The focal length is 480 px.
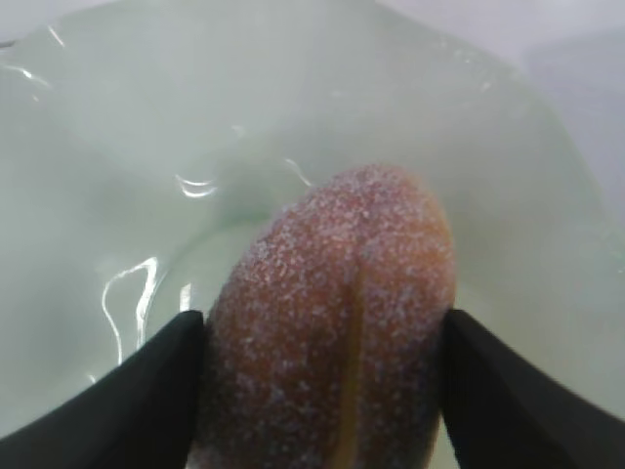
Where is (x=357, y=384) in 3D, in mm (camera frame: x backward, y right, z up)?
(-96, 9, -33)

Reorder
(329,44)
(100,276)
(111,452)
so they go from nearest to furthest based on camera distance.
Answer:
(111,452), (329,44), (100,276)

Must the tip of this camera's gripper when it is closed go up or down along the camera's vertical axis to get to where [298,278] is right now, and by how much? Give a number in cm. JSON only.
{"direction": "up", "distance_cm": 1.9}

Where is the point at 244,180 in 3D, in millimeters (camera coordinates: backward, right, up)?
(-174, -25, 14)

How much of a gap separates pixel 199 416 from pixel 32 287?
8.5cm

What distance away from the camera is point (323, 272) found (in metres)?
0.10

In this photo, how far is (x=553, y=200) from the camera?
0.520 feet

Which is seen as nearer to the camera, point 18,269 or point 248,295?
point 248,295

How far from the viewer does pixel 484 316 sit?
0.520ft

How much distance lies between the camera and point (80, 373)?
0.541 feet

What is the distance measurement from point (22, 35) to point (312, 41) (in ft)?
0.40

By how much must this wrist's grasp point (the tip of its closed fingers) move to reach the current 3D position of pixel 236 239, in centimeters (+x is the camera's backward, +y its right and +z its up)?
(-5.6, -3.1, 2.4)

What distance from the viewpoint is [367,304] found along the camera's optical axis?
0.10 m

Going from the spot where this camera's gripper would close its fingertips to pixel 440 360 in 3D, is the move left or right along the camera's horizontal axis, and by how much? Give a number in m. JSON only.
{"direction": "right", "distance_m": 0.026}

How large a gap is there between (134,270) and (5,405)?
55 millimetres

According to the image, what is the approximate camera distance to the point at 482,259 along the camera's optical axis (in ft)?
0.51

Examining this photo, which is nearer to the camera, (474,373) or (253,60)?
(474,373)

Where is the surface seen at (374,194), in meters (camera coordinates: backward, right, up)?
(-0.113, 0.014, 0.005)

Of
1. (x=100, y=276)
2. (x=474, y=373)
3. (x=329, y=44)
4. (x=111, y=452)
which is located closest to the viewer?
(x=111, y=452)

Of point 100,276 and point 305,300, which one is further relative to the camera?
point 100,276

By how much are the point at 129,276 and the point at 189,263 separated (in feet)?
0.07

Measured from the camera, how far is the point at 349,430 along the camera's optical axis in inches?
3.71

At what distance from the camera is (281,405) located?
95 mm

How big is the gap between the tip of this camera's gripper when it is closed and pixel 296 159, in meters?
0.07

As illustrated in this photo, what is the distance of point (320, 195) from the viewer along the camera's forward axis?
11.4cm
